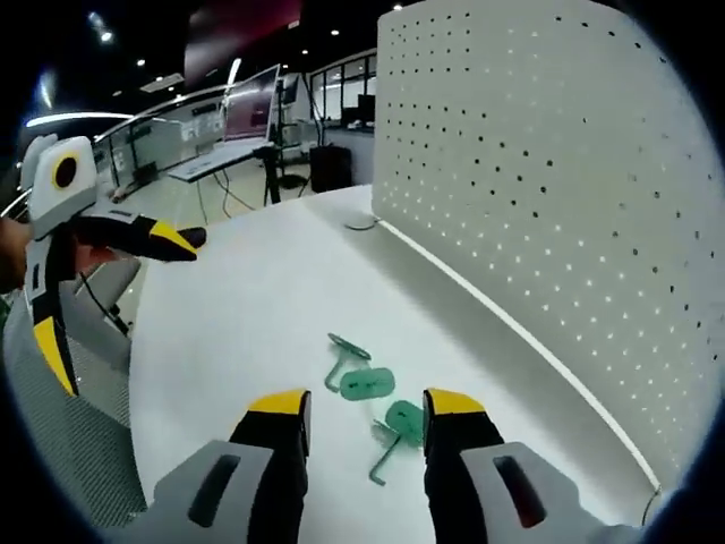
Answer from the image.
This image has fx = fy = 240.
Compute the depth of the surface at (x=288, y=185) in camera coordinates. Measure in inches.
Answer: It's 117.7in away.
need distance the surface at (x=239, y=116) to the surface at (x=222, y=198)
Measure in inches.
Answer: They're about 107.1in apart.
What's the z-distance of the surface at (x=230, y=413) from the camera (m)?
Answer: Its depth is about 0.155m.
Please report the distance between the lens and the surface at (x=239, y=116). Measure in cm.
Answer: Depth: 56.5cm.
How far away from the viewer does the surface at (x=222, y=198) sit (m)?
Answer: Somewhere near 2.717m.
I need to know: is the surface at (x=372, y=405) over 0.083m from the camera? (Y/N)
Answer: Y
